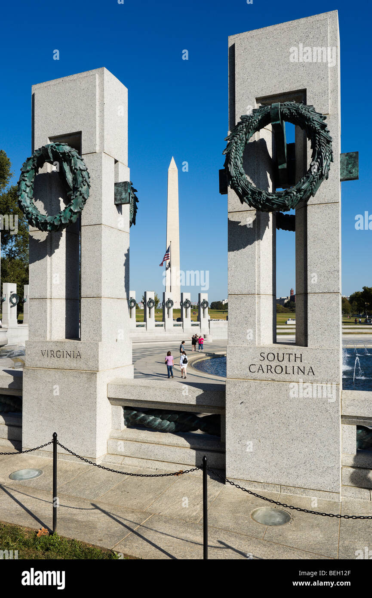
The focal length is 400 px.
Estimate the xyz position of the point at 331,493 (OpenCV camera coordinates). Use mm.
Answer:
(2124, 2844, 5848)

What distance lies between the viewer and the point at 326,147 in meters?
5.82

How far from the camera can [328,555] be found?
449 centimetres

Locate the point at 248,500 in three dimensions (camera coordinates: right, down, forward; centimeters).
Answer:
(91, 295, 584)

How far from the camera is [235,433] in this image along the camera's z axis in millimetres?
6398

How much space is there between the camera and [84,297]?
7.76 meters

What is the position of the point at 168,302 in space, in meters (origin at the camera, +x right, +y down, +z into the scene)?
(-1.86, 0.39, 42.31)

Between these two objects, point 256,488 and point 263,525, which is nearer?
point 263,525

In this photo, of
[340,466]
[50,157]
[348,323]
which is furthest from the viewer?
[348,323]

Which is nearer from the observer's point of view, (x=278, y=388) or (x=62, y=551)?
(x=62, y=551)

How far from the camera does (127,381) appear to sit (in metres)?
7.60

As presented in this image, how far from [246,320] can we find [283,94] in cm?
375

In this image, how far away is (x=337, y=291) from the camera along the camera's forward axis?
6023 millimetres

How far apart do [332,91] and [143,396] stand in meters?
5.95

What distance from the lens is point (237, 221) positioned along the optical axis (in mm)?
6699

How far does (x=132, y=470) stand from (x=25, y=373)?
114 inches

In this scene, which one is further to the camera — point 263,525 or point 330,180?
point 330,180

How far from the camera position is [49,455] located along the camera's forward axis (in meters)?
7.75

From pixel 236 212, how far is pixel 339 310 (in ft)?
7.52

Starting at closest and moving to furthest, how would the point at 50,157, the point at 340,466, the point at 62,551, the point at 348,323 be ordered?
1. the point at 62,551
2. the point at 340,466
3. the point at 50,157
4. the point at 348,323

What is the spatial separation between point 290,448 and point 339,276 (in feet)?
8.91

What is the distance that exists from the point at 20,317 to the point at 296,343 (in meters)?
63.3

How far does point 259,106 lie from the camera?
6.78 m
